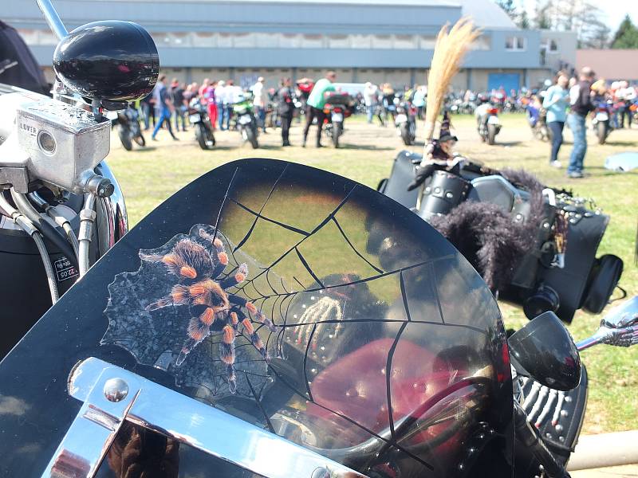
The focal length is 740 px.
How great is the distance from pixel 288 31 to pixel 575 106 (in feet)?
132

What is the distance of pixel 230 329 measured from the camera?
1.05m

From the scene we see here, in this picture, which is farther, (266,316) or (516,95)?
(516,95)

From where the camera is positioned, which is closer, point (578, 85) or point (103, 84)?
point (103, 84)

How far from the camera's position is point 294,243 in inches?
45.4

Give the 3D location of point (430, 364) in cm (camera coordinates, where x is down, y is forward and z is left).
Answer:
(19, 112, -17)

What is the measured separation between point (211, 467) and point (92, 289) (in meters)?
0.30

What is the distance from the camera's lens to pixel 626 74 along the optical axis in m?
58.1

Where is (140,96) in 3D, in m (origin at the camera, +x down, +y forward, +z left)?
(-0.25, 1.29, 0.31)

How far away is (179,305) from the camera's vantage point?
105cm

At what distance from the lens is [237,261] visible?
1119mm

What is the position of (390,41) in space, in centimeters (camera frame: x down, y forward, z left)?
(-1384, 5159, -501)

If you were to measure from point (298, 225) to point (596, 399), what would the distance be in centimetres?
308

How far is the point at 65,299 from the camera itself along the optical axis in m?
1.00

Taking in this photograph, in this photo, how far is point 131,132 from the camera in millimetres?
15320

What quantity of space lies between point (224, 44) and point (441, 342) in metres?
49.5

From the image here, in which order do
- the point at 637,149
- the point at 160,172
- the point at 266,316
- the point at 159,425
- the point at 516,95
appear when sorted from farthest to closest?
the point at 516,95, the point at 637,149, the point at 160,172, the point at 266,316, the point at 159,425

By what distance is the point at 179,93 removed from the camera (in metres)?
22.4

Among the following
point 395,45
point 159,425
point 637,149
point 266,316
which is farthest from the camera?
point 395,45

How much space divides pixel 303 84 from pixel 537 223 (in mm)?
15731

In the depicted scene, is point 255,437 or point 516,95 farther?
point 516,95

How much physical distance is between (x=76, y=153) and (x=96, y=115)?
0.36ft

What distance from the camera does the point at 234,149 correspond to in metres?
15.9
